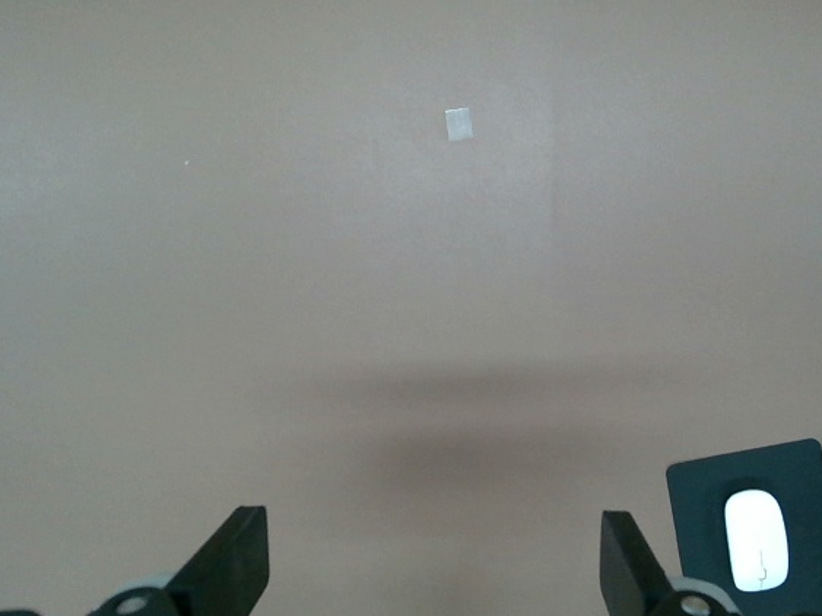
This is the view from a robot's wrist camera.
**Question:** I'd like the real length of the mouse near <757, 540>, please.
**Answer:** 0.105 m

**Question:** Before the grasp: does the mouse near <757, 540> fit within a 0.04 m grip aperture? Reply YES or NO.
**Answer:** NO

